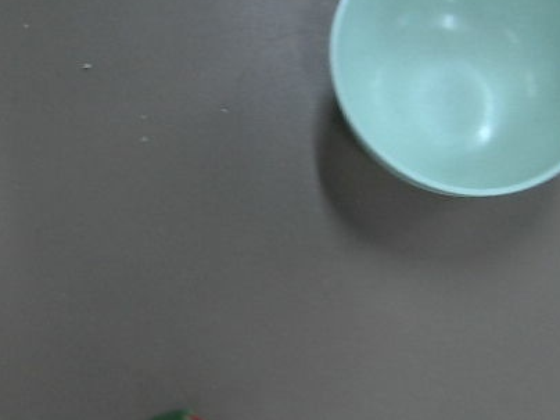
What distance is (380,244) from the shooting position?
342 millimetres

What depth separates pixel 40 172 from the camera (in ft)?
1.14

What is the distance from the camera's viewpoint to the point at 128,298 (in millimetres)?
334

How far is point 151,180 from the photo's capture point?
34.7 centimetres

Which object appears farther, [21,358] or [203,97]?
[203,97]

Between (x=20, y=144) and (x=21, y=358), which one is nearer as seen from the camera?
(x=21, y=358)

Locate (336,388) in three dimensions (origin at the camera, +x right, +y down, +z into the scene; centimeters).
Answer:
(2.9, 9.2, 32.6)

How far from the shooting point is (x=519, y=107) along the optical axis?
34.5 centimetres

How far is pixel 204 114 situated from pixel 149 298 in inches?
4.11

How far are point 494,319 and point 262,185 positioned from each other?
0.467 feet

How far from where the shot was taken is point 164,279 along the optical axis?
1.102 feet

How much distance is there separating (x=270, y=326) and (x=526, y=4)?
0.21 m

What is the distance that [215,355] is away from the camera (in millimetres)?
328

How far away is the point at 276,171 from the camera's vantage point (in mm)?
349

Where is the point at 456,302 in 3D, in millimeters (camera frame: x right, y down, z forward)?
(94, 49, 336)

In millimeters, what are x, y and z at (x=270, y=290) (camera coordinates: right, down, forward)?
(-5, 42, 336)

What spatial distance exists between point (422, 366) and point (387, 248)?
0.06 m

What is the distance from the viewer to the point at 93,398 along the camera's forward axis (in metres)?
0.32

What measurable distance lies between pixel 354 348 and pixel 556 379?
0.351 feet

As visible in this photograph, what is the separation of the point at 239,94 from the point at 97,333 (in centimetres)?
14.8
